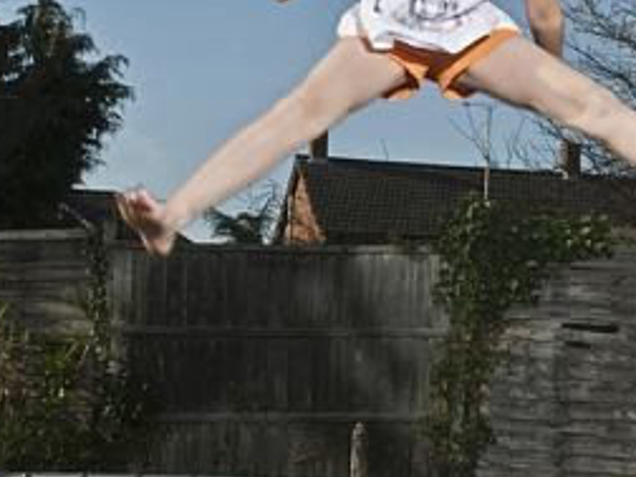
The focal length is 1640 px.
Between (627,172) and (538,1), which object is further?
(627,172)

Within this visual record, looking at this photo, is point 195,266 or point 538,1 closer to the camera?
point 538,1

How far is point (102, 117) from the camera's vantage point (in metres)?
12.5

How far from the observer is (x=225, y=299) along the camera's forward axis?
7680mm

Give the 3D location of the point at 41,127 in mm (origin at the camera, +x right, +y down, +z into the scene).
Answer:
(-2018, -811, 11895)

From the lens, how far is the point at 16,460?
6892mm

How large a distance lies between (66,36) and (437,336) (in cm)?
561

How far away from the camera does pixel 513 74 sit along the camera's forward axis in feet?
5.78

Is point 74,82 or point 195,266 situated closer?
point 195,266

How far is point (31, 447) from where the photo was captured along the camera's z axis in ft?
22.8

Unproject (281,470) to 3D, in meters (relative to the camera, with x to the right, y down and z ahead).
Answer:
(-0.17, 1.09, 7.75)

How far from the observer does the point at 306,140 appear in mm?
1745

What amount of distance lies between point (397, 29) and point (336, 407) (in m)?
6.18

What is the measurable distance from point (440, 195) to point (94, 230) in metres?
11.6

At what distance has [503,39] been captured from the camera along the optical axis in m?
1.76

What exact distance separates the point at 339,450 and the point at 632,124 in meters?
6.17

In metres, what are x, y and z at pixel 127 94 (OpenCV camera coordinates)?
(-1.49, -1.13, 12.80)

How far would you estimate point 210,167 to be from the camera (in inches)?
66.6

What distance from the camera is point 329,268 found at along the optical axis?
782cm

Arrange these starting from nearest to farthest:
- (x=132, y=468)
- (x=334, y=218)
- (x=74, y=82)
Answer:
(x=132, y=468) → (x=74, y=82) → (x=334, y=218)

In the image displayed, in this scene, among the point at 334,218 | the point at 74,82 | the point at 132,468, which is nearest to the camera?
the point at 132,468

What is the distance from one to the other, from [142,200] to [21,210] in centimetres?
1035

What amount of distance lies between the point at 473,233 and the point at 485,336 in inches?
19.1
